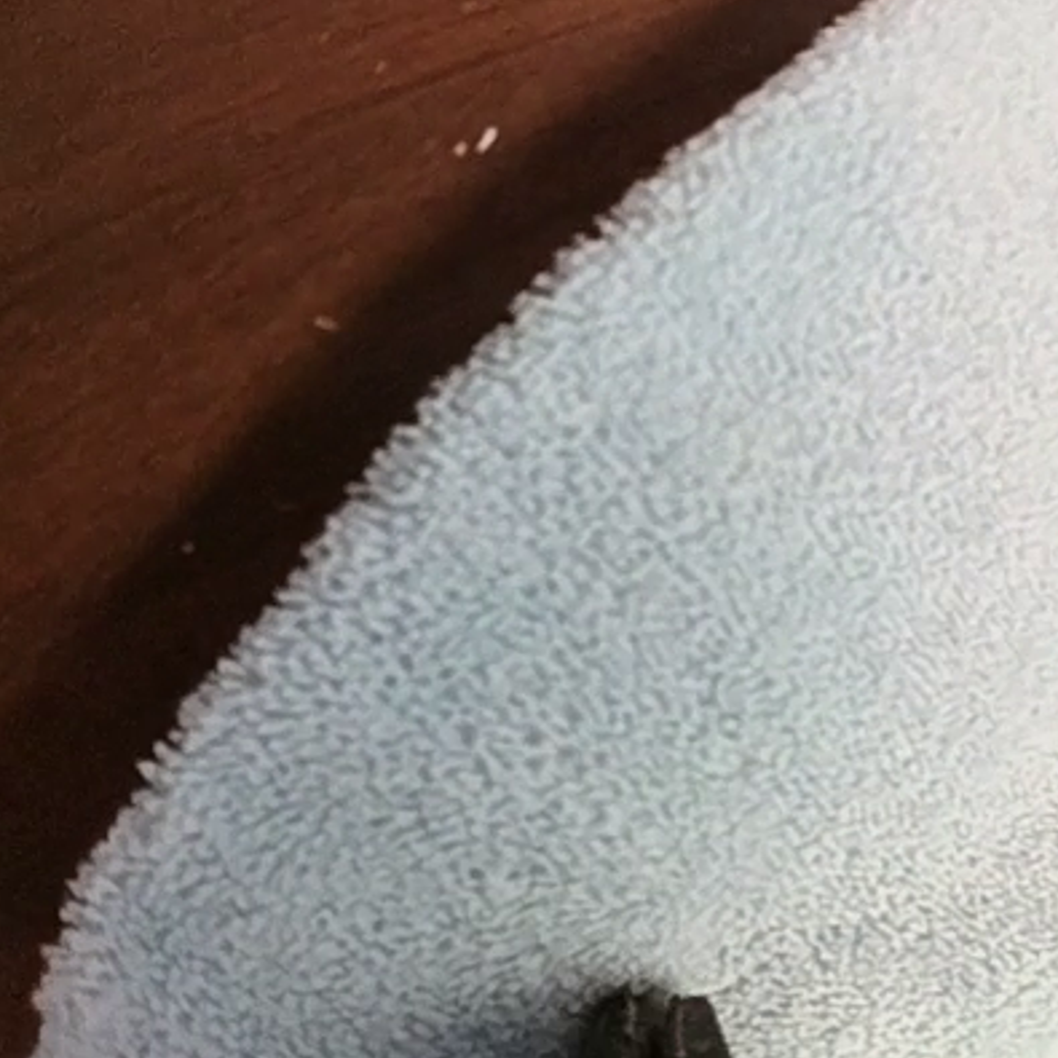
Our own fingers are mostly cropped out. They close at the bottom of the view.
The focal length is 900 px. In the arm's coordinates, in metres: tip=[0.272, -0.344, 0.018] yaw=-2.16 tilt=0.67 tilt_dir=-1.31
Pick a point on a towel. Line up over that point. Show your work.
Towel: pixel (810, 641)
Where the gripper would land: (621, 1014)
Error right in the image ≈ 0.015 m
Error up in the image ≈ 0.046 m
Image right, in the arm's axes = (cos(yaw), sin(yaw)) = (cos(-2.16), sin(-2.16)) = (-0.556, -0.831)
Image up, in the arm's axes = (-sin(yaw), cos(yaw)) = (0.831, -0.556)
Move = error right × image right + error up × image up = 0.015 × (-0.556, -0.831) + 0.046 × (0.831, -0.556) = (0.030, -0.038) m
New position = tip + move = (0.272, -0.344) + (0.030, -0.038) = (0.302, -0.382) m
Distance to move = √(0.030² + (-0.038)²) = 0.048 m
Lined up before the move (within 0.02 m)? 0.048 ≥ 0.02, so no
